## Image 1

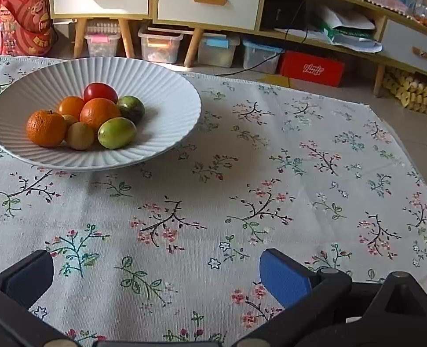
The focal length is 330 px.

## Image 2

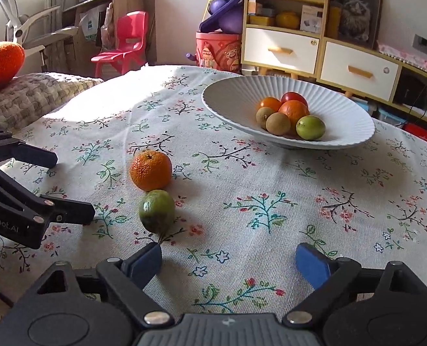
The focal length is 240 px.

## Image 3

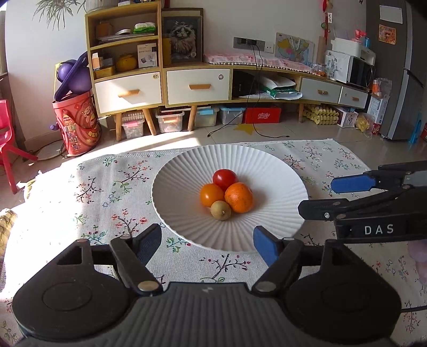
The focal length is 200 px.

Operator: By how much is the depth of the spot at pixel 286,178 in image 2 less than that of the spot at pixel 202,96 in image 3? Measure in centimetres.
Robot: 83.3 cm
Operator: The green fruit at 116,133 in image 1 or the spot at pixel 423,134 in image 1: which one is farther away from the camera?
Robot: the spot at pixel 423,134 in image 1
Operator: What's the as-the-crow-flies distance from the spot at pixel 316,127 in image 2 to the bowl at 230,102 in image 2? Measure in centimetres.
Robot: roughly 11.8 cm
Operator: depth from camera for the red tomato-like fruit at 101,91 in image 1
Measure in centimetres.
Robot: roughly 30.7 cm
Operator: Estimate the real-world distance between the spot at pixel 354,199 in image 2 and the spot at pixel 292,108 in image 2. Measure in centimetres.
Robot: roughly 11.9 cm
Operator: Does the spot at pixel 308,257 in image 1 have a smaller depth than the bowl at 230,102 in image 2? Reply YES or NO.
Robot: YES
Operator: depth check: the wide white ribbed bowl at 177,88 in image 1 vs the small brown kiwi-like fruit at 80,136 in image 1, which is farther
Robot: the wide white ribbed bowl
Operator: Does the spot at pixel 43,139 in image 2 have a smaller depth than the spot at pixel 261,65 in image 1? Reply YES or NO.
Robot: YES
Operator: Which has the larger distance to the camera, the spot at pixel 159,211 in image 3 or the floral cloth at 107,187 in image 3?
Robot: the floral cloth at 107,187 in image 3
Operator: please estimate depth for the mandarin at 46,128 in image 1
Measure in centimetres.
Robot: roughly 24.3 cm
